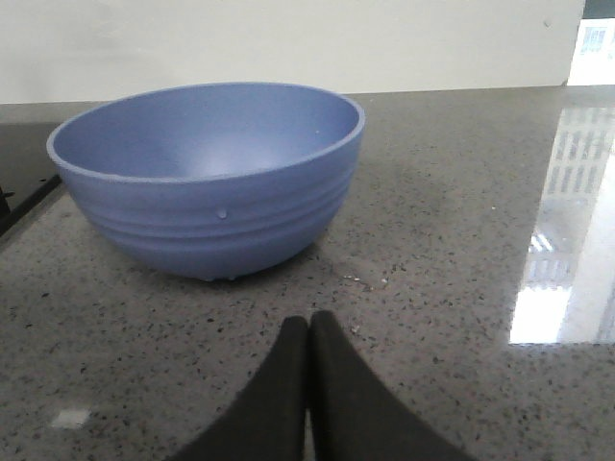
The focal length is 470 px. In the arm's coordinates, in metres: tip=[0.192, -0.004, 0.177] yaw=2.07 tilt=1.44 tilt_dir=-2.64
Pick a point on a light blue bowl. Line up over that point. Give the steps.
Light blue bowl: at (212, 181)
Spot straight below the gripper: below the image
Gap right in the image ≈ -0.034 m
Gap up in the image ≈ 0.069 m
Image right, in the arm's axes = (cos(yaw), sin(yaw)) = (cos(2.07), sin(2.07)) = (-0.479, 0.878)
Image up, in the arm's axes = (-sin(yaw), cos(yaw)) = (-0.878, -0.479)
Move = gap right · image right + gap up · image up = -0.034 · (-0.479, 0.878) + 0.069 · (-0.878, -0.479) = (-0.044, -0.063) m
New position = tip + move = (0.192, -0.004) + (-0.044, -0.063) = (0.148, -0.067) m
Distance to move = √((-0.044)² + (-0.063)²) = 0.077 m
Lined up before the move (within 0.02 m)? 0.077 ≥ 0.02, so no
